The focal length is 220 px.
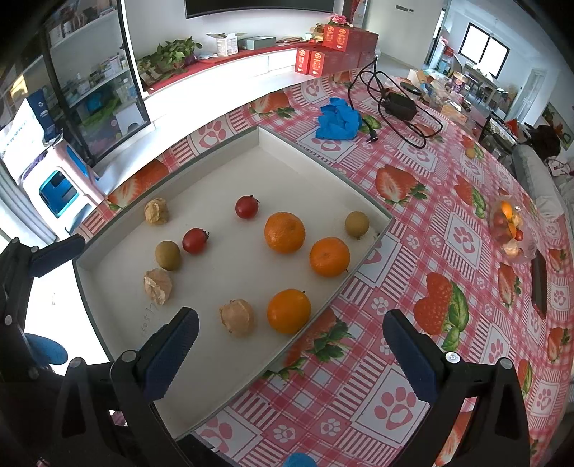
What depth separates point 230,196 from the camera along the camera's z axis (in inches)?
9.51

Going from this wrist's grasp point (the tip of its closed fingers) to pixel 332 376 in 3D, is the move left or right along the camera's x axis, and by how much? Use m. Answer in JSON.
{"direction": "right", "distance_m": 0.036}

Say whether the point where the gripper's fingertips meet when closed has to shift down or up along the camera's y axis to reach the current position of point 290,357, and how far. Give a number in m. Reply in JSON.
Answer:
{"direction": "down", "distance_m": 0.060}

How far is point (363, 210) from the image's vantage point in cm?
23.1

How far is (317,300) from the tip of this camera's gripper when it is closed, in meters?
0.070

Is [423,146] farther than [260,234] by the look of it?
Yes

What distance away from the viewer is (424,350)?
67 millimetres

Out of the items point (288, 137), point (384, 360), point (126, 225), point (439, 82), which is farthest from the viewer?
point (439, 82)

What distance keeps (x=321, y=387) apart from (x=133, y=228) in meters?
0.257

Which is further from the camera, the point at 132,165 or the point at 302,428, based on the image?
the point at 132,165

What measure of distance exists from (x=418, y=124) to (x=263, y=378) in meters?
0.548

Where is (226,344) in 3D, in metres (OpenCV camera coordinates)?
(-0.054, 0.084, 0.169)

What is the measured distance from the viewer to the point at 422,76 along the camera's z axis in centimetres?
66.6

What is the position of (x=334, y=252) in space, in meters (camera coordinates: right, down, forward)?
(0.038, 0.006, 0.185)

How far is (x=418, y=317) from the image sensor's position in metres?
0.194

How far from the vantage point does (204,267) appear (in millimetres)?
199

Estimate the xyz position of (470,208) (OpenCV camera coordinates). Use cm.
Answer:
(30.5, -6.2, 27.8)

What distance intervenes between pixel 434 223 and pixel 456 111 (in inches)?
30.81

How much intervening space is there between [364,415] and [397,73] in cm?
373.4

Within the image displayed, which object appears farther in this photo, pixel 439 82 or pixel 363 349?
pixel 439 82

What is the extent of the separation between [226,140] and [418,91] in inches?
32.81

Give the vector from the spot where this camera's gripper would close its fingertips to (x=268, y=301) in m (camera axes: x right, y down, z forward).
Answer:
(-0.019, 0.013, 0.061)

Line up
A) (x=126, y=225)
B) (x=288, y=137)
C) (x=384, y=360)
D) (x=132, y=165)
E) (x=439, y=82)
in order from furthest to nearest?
(x=132, y=165) > (x=439, y=82) > (x=288, y=137) > (x=126, y=225) > (x=384, y=360)

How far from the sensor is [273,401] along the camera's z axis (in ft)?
0.503

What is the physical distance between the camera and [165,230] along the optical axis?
21.4 centimetres

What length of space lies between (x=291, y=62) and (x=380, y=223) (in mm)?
2250

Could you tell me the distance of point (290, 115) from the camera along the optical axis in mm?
334
